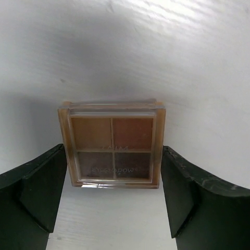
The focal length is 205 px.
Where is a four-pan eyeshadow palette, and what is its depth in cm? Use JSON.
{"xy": [112, 146], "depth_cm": 13.3}
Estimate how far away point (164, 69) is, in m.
0.13
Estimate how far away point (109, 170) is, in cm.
14.3
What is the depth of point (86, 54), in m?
0.12
